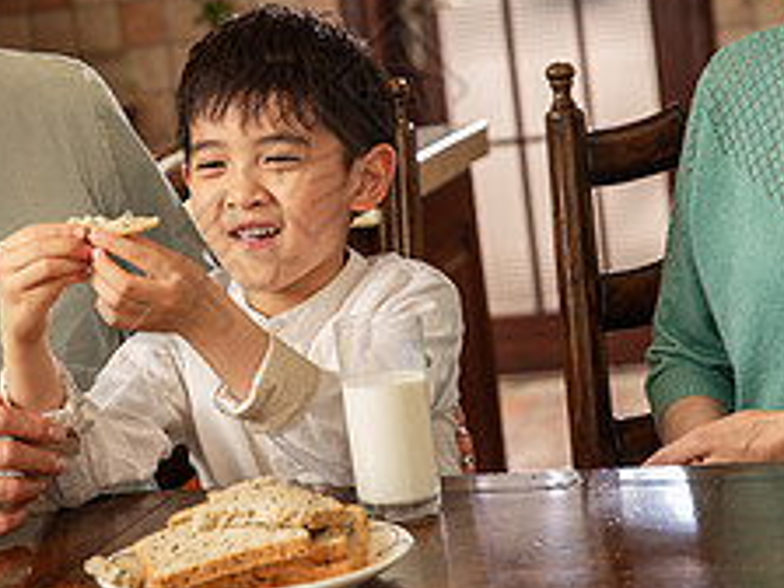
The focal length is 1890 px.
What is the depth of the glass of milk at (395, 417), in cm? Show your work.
Edge pixels: (380, 312), (403, 522)
True span ≈ 15.5 cm
Span in pixels = √((403 - 380)² + (522 - 312)²) = 211 px
Distance from the camera = focal length × true span / span in pixels = 1890 × 15.5 / 211 = 138.8 cm
